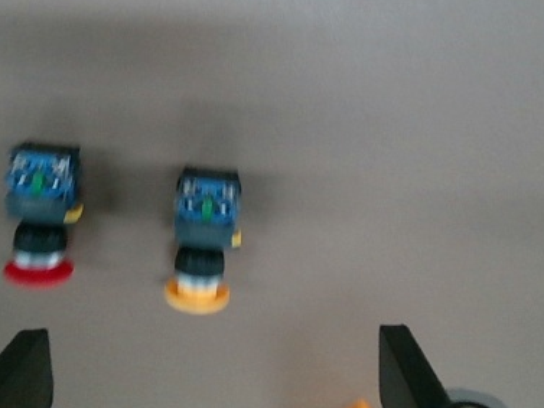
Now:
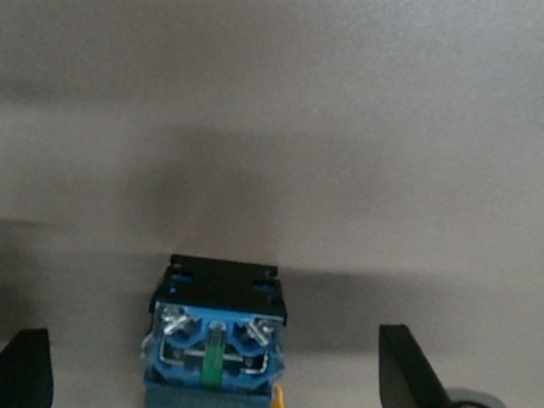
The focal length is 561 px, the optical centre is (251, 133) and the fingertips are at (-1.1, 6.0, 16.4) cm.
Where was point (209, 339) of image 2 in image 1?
[205, 198]
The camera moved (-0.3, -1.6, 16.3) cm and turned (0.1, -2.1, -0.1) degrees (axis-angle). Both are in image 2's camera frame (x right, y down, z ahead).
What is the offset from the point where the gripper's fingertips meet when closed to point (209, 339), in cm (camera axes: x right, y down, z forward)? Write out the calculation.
Same point in image 1: (205, 198)
Lens distortion: small
Corrected for the turn = (205, 198) rotated by (-0.1, 2.1, 0.1) degrees = (226, 199)
Disparity in y = 199 - 339 = -140 px
Pixels from centre = 199 - 133 = 66 px
Depth = (focal length * move down - pixels from centre * move ahead) / disparity = (561 * (-1.6) - 66 * 16.3) / (-140) = (-897.6 - 1075.8) / (-140) = -1973.4 / (-140) = 14.1 cm
Right of the camera = (x - centre x) * depth / focal length = (209 - 251) * 14.1 / 561 = -1.1 cm
Down from the camera = (y - centre y) * depth / focal length = (339 - 133) * 14.1 / 561 = 5.2 cm
From the fingertips = (right, down, depth) - fingertips = (-1.1, 5.2, 14.1) - (-1.1, 6.0, 16.4) = (0.0, -0.8, -2.3) cm
Is that point where the fingertips would close? maybe
